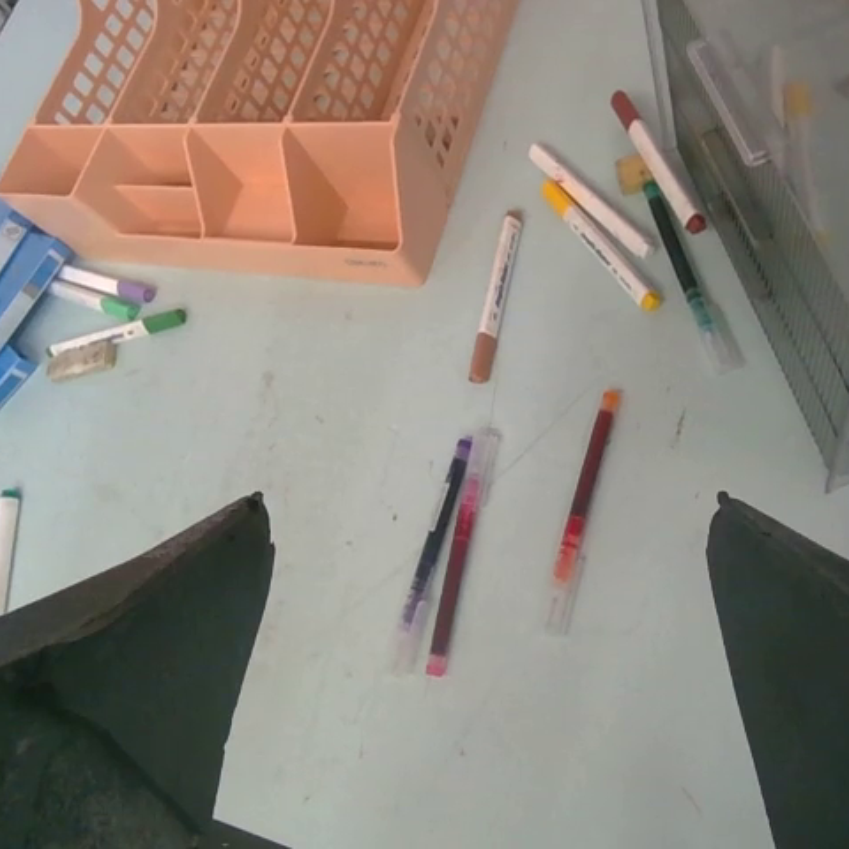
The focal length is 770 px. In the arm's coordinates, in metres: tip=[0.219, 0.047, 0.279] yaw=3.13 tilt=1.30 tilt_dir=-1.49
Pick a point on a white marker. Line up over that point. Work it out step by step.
White marker: at (612, 220)
Spot straight below the gripper: (656, 655)
Error right in the picture ≈ -0.004 m
Error up in the picture ≈ 0.263 m
Picture right, in the arm's axes = (cos(yaw), sin(yaw)) = (cos(3.13), sin(3.13)) = (-1.000, 0.012)
Picture up, in the arm's axes = (-sin(yaw), cos(yaw)) = (-0.012, -1.000)
Move = error right × picture right + error up × picture up = -0.004 × (-1.000, 0.012) + 0.263 × (-0.012, -1.000) = (0.001, -0.263) m
Target = tip + move = (0.219, 0.047) + (0.001, -0.263) = (0.220, -0.216) m
Length of the move = √(0.001² + (-0.263)²) = 0.263 m
Lined up before moving (within 0.02 m)? 0.263 ≥ 0.02, so no
